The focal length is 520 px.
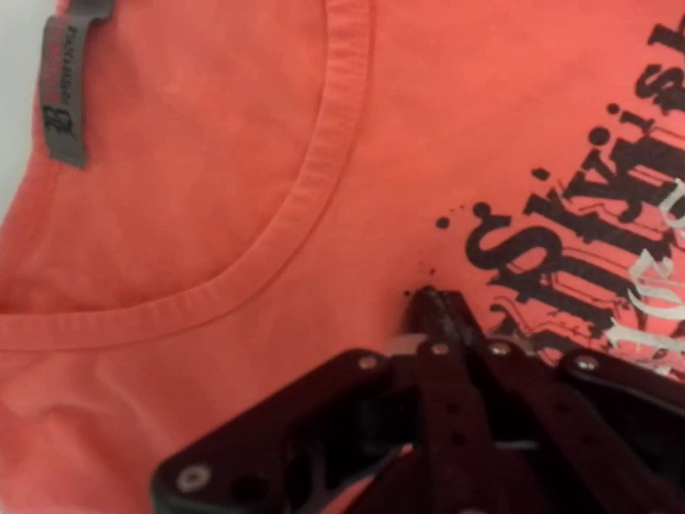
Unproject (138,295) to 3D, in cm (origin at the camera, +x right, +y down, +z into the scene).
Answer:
(-7.4, 1.4, 18.9)

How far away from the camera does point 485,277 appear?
0.557 ft

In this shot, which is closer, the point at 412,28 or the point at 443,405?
the point at 443,405

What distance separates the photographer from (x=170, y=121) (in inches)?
6.73

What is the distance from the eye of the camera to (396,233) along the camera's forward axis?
0.170 m

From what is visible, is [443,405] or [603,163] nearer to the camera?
[443,405]

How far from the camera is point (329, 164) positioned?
16.7 cm

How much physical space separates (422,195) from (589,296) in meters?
0.062

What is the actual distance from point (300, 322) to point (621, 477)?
0.389 feet

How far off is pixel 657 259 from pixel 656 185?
2.3 cm

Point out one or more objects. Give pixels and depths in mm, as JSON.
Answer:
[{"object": "peach T-shirt", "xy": [374, 235], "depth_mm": 171}]

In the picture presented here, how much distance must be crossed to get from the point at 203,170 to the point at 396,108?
66 millimetres

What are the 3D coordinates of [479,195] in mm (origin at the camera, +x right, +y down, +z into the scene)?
(43, -19, 163)

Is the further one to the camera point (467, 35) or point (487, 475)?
point (467, 35)

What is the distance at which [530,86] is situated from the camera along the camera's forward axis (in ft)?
0.504

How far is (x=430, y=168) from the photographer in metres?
0.164

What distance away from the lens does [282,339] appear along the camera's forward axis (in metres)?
0.184

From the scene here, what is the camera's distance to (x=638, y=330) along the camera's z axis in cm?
16.7
